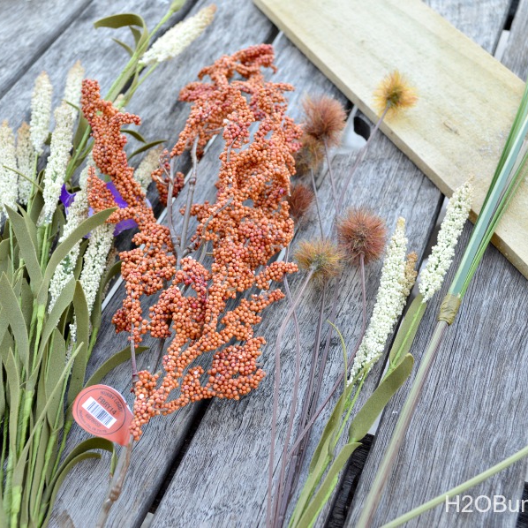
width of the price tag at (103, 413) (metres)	0.046
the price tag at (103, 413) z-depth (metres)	0.632
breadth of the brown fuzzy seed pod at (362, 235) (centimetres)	3.9
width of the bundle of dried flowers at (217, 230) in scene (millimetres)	154
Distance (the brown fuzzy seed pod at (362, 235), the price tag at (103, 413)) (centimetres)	25.2
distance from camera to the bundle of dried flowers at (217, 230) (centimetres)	68.4
